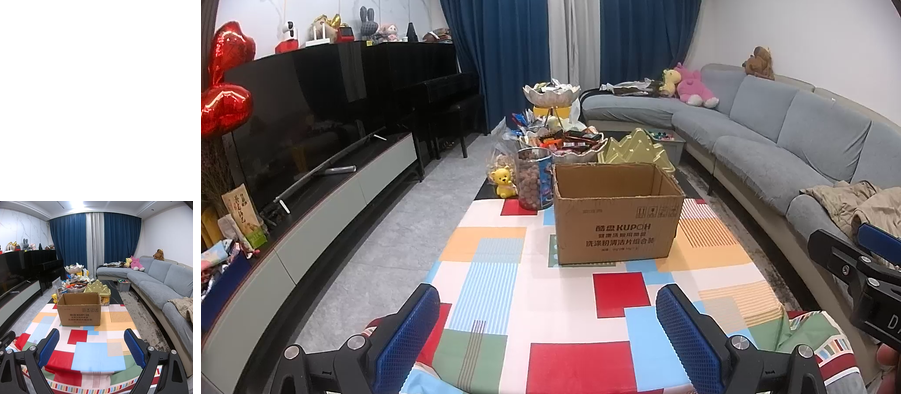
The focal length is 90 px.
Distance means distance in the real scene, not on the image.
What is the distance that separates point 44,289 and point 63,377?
2.272m

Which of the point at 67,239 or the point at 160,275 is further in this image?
the point at 67,239

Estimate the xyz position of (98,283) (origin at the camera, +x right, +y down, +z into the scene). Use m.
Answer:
(0.016, -0.105, 0.687)

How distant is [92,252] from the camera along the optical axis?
262.6 cm

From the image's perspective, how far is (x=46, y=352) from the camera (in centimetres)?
7.1

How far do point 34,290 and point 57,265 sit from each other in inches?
42.43

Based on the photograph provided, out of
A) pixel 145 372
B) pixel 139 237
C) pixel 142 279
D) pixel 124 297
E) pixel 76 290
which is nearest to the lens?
pixel 145 372

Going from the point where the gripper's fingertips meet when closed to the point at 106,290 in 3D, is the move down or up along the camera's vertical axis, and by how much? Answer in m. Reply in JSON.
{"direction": "up", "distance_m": 0.101}

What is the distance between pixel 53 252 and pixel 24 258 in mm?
1310

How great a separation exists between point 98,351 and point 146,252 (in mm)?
3130

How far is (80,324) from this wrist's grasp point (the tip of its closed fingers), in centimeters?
41.2

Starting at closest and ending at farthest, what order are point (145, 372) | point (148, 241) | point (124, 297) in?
point (145, 372) → point (124, 297) → point (148, 241)

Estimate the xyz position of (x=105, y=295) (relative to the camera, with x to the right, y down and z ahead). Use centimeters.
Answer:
(6.9, -1.4, 67.8)

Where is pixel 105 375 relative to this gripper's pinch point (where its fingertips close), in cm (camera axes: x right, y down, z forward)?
(4.9, 27.6, 14.9)

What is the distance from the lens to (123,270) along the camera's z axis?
85.72 inches

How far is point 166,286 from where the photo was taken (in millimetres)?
1195

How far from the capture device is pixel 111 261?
9.164ft

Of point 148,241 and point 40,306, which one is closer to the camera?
point 40,306

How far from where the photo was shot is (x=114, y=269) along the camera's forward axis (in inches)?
85.64

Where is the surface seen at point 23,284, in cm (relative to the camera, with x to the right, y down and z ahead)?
(-152.9, -30.3, 148.4)

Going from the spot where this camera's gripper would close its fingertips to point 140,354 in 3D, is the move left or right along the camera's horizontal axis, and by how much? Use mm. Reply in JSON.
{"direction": "right", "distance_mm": 49}

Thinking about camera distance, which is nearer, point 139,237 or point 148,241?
point 148,241

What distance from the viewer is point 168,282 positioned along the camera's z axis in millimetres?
1293

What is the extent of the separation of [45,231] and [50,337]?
3.484 metres

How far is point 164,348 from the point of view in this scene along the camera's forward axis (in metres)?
0.680

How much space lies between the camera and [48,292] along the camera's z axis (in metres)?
2.058

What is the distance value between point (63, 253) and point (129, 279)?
216.5 cm
